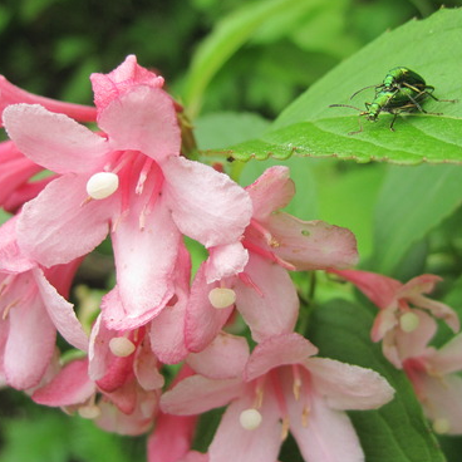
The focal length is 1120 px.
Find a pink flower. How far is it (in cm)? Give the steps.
Location: (124, 192)
Edges: (29, 104), (177, 283)
Span in pixels = sqrt((177 - 29)^2 + (283 - 104)^2) = 232 px
Actual span: about 2.8 cm
Distance from the camera = focal length * actual span / span in pixels = 1120 * 2.8 / 232 = 13.5 cm
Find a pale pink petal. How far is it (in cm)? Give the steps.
Location: (143, 266)
Edges: (127, 329), (158, 202)
Span in pixels = sqrt((158 - 127)^2 + (329 - 202)^2) = 131 px
Actual span: about 1.6 cm
Distance from the camera = focal length * actual span / span in pixels = 1120 * 1.6 / 131 = 13.7 cm
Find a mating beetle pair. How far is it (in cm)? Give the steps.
Location: (396, 97)
Edges: (330, 107), (432, 87)
Span in pixels = sqrt((432 - 330)^2 + (107 - 87)^2) = 104 px
Actual span: about 1.3 cm
Distance from the camera = focal length * actual span / span in pixels = 1120 * 1.3 / 104 = 14.0 cm
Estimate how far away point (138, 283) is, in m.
0.133
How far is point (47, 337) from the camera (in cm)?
14.5
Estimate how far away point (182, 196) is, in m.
0.134
